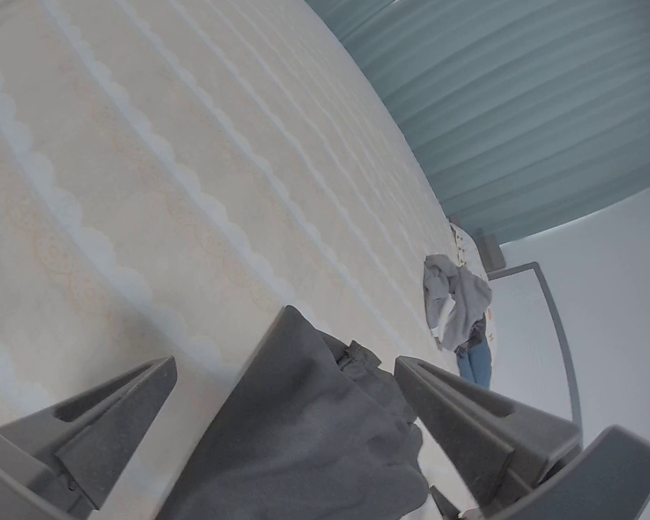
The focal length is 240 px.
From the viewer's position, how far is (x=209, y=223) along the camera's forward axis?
15.2cm

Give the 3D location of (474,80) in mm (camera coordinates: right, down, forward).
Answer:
(876, -964, 1023)

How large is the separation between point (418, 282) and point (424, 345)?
127 mm

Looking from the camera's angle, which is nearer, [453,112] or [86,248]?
[86,248]

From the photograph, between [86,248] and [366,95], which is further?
[366,95]

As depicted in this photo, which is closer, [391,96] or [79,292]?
[79,292]

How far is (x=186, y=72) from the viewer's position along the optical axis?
158mm

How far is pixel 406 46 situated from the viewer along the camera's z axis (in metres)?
1.013

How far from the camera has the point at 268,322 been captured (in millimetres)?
171

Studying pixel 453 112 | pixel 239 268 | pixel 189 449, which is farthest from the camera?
pixel 453 112

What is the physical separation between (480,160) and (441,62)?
617mm

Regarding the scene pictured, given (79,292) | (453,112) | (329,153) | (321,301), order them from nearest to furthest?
1. (79,292)
2. (321,301)
3. (329,153)
4. (453,112)

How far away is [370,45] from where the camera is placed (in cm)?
105.5

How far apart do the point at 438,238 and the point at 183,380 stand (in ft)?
2.898

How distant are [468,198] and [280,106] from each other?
1.616m

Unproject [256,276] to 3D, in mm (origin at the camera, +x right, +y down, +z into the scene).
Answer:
(-51, 12, 174)

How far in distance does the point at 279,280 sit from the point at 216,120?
15.3cm

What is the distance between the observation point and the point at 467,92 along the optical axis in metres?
1.079

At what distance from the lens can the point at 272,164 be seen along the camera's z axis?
22.0 centimetres

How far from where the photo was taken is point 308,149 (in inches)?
11.14

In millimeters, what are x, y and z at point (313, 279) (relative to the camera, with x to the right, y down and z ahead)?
(-11, 18, 224)

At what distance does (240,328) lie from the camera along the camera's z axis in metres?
0.151

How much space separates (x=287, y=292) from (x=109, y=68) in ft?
0.771
